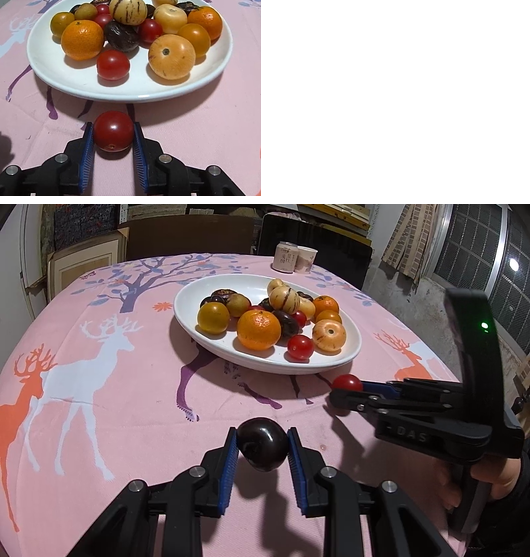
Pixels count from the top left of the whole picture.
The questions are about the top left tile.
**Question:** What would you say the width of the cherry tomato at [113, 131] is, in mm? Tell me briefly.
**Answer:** From the image, the width of the cherry tomato at [113, 131] is estimated at 28 mm.

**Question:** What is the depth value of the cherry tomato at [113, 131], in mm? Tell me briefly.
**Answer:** The depth of the cherry tomato at [113, 131] is 105 mm.

